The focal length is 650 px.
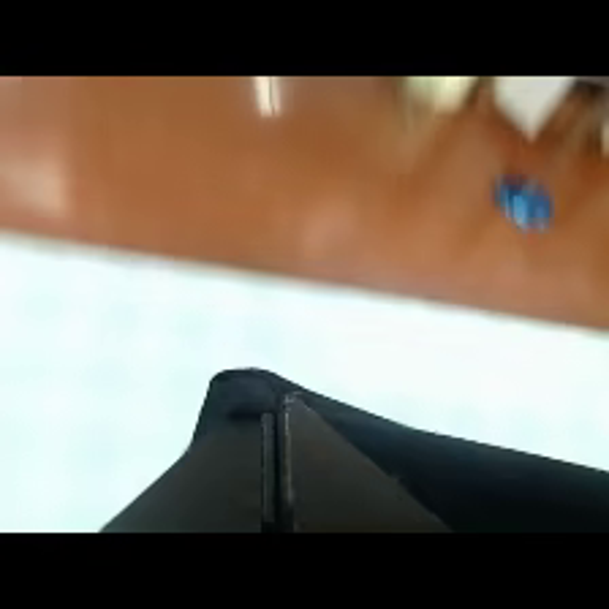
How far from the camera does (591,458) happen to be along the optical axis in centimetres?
72.2

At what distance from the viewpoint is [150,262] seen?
704 millimetres

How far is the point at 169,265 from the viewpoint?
28.02 inches

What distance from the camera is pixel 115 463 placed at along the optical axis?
1.840ft

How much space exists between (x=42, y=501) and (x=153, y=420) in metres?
0.12

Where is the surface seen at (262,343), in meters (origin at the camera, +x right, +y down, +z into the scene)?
(-0.022, 0.030, 0.684)

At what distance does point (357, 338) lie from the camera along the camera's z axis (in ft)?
2.38

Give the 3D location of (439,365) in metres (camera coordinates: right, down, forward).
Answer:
(0.175, 0.057, 0.737)

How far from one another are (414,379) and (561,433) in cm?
17.9

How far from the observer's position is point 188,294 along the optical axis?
69.4cm

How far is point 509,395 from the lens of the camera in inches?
29.19

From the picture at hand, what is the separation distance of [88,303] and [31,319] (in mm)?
57

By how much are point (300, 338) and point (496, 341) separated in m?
0.25

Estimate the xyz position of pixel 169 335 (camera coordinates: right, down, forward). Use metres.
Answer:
(-0.115, 0.021, 0.657)

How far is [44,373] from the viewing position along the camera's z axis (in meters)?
0.59

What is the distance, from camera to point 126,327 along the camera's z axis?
64.8 cm

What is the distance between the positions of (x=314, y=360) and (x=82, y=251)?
27.0 centimetres

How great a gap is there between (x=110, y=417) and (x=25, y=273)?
0.18 metres
